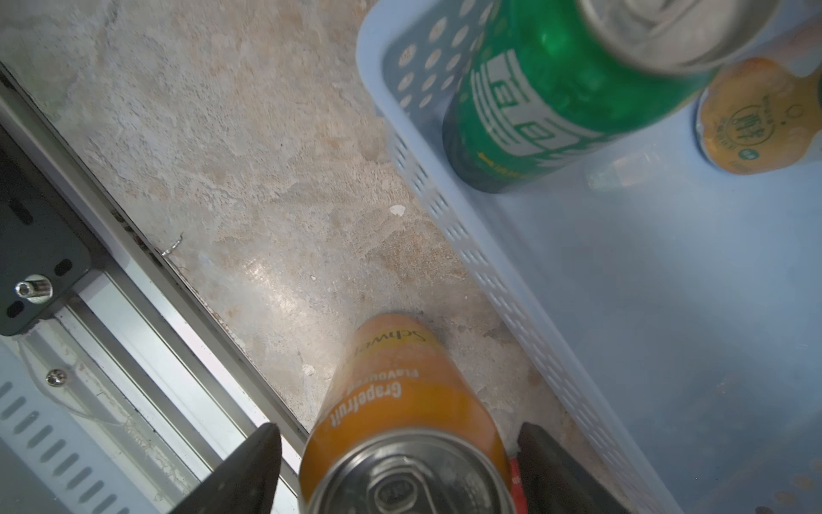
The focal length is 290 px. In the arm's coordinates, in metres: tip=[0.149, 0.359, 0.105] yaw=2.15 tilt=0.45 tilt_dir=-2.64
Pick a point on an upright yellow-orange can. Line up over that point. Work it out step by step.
Upright yellow-orange can: at (400, 391)
Spot straight below the gripper: (401, 435)
Gap right in the picture ≈ -0.001 m
Gap up in the picture ≈ 0.017 m
Picture right, in the arm's axes = (cos(yaw), sin(yaw)) = (cos(2.15), sin(2.15)) = (-0.547, 0.837)
Picture up, in the arm's axes = (-sin(yaw), cos(yaw)) = (-0.837, -0.547)
Move = gap right × picture right + gap up × picture up = -0.001 × (-0.547, 0.837) + 0.017 × (-0.837, -0.547) = (-0.014, -0.010) m
Target = tip + move = (0.149, 0.359) + (-0.014, -0.010) = (0.135, 0.349) m
Length of the move = √((-0.014)² + (-0.010)²) = 0.017 m
Already lined up (within 0.02 m)? 0.017 < 0.02, so yes
